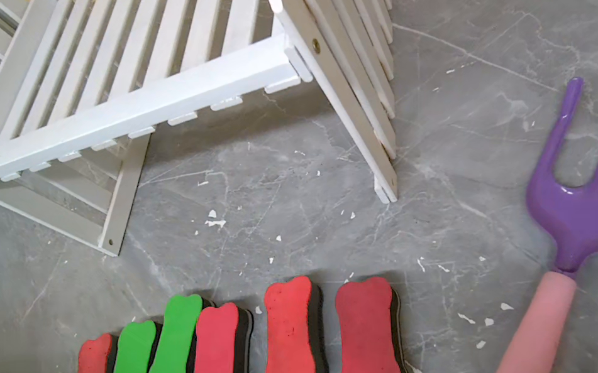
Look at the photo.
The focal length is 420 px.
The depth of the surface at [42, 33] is 38.4 centimetres.
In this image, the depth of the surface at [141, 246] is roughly 40.1 centimetres.
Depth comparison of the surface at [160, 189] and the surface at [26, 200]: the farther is the surface at [160, 189].
